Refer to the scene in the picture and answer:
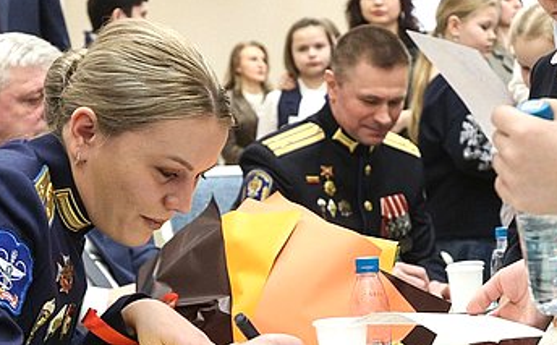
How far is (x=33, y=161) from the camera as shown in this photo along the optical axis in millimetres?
1521

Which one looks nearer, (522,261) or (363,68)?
(522,261)

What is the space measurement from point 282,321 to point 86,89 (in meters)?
0.46

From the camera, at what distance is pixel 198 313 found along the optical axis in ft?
5.95

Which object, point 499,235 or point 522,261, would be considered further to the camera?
point 499,235

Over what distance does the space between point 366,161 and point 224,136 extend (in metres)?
1.82

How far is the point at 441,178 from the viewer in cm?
381

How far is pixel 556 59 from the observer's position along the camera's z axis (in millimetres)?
1991

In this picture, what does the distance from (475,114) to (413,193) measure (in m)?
2.01

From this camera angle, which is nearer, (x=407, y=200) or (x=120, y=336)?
(x=120, y=336)

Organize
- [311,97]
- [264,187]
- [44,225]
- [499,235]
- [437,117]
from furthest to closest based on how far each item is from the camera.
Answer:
[311,97], [437,117], [264,187], [499,235], [44,225]

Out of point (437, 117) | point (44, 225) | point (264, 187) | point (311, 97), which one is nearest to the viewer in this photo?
point (44, 225)

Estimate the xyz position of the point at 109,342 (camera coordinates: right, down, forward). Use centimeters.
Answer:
(-27, 27, 179)

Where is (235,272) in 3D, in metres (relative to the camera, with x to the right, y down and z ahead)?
(-0.07, 0.16, 1.79)

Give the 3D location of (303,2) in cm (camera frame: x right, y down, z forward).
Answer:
(23, -154, 1023)

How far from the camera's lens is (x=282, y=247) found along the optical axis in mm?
1778

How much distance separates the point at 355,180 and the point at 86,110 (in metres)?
1.92

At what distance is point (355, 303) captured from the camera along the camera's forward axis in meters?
1.69

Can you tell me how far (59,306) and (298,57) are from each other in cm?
450

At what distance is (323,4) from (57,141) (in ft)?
28.7

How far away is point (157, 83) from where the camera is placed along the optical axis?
5.05 ft

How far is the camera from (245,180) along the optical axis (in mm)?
3257

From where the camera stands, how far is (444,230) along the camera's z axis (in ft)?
12.4
